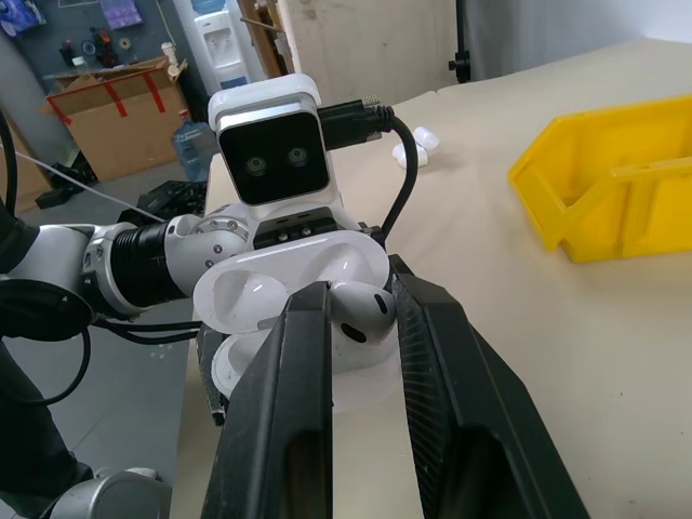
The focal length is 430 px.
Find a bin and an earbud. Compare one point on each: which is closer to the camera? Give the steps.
Bin: pixel (601, 184), depth: about 28.6 cm
Earbud: pixel (363, 310), depth: about 9.8 cm
Compare the depths: 9.8 < 28.6
Closer: earbud
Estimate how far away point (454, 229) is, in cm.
40.3
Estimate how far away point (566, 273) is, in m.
0.324
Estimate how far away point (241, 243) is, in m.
0.278
